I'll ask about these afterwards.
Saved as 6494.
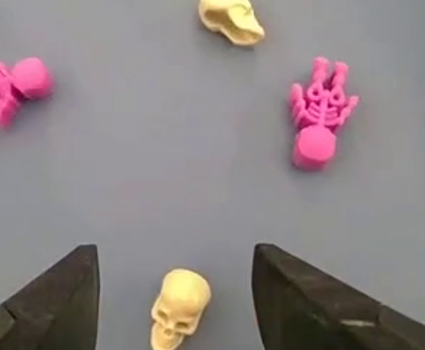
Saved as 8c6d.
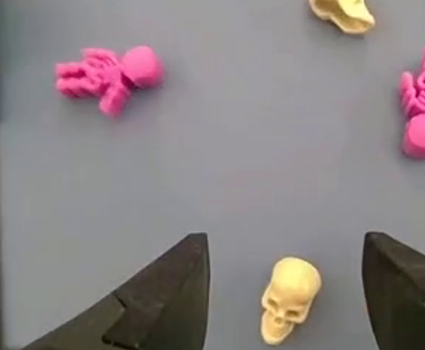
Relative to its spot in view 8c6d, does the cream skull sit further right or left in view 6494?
Left
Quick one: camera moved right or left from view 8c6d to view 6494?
Right
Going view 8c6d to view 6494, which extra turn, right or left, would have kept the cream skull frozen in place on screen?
Left
